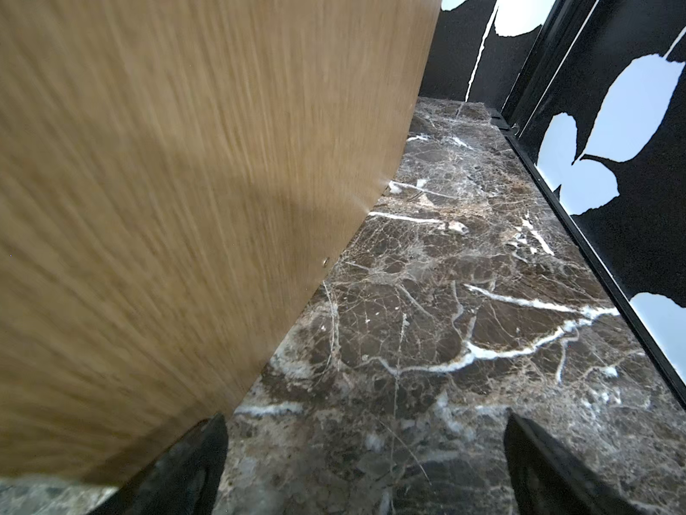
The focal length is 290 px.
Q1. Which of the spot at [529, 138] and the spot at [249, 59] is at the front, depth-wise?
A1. The spot at [249, 59] is nearer the lens.

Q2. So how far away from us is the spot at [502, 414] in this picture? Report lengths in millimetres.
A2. Its depth is about 149 mm.

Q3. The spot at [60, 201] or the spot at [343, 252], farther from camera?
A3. The spot at [343, 252] is further.

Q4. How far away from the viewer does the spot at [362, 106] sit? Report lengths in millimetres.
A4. Somewhere near 139 mm.

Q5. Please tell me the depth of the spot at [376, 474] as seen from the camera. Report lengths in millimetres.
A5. Roughly 131 mm from the viewpoint.

